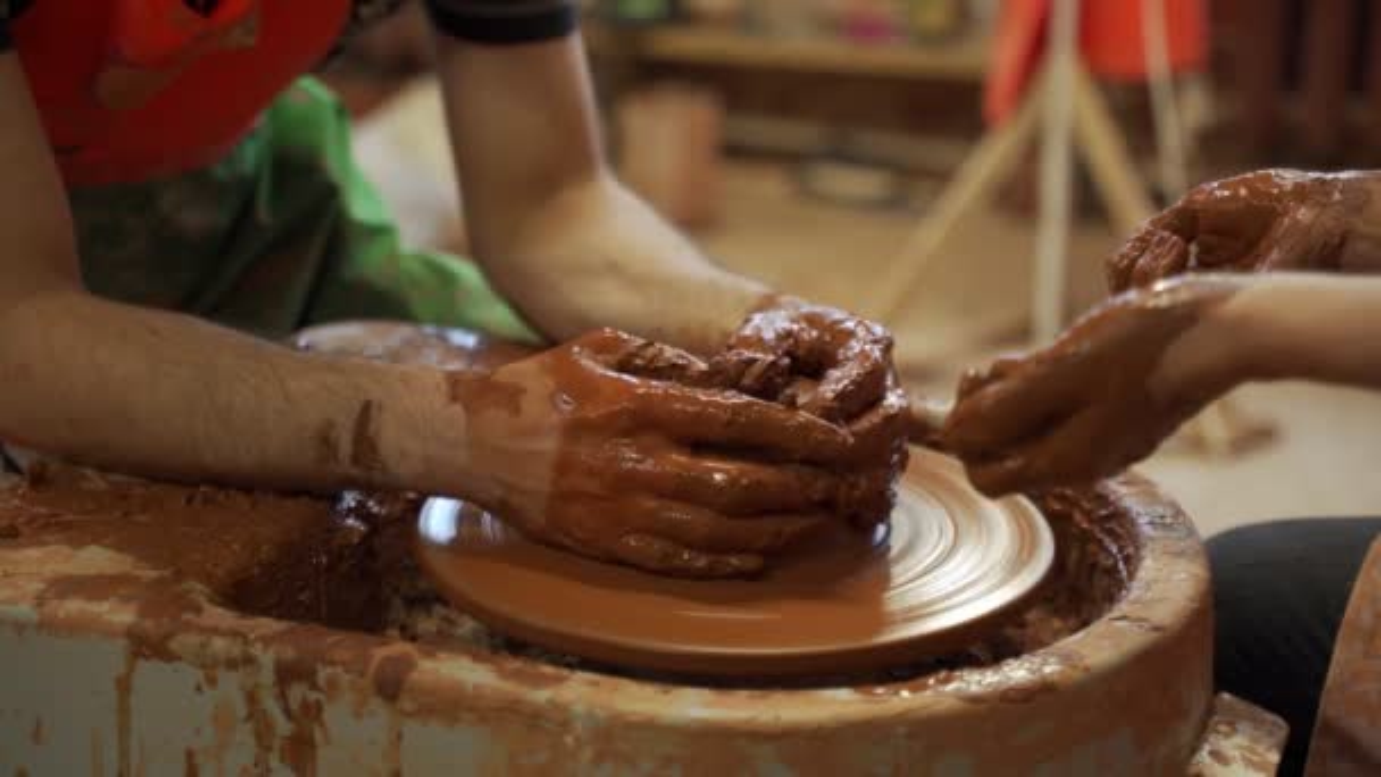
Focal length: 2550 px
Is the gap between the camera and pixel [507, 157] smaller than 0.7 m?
No

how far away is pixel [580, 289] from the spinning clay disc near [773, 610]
Straight-line distance, the spinning clay disc near [773, 610] to pixel [580, 289]: 0.4 m.

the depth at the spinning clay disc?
The range from the camera to the spinning clay disc is 1.2 m.

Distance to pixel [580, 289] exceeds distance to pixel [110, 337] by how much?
Pixel [580, 289] is more remote from the camera than pixel [110, 337] by 0.2 m.

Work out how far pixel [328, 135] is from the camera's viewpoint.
Pixel [328, 135] is at a depth of 1.6 m.

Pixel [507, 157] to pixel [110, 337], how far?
Measured in 3D, the distance from pixel [507, 157] to pixel [110, 337] is 0.4 m.

